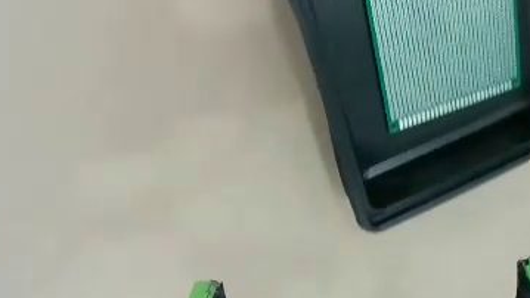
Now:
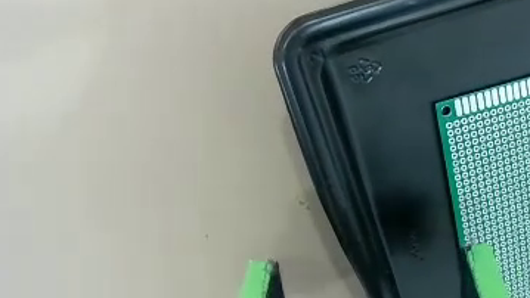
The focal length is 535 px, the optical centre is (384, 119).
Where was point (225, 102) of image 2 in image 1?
out of view
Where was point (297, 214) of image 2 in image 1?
out of view
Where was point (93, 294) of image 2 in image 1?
[89, 46]
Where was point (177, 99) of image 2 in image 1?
out of view
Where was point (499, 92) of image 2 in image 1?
out of view
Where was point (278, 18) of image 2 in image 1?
out of view
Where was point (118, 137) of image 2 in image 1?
out of view
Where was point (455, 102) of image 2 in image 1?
out of view
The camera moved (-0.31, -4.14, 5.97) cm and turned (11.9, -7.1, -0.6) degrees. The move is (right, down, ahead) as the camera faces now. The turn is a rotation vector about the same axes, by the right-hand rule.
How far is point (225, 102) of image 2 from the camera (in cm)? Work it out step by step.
Same point in image 1: out of view, so can't triangulate
Depth: about 13.5 cm
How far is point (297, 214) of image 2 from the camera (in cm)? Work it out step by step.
Same point in image 1: out of view, so can't triangulate
Depth: about 14.9 cm
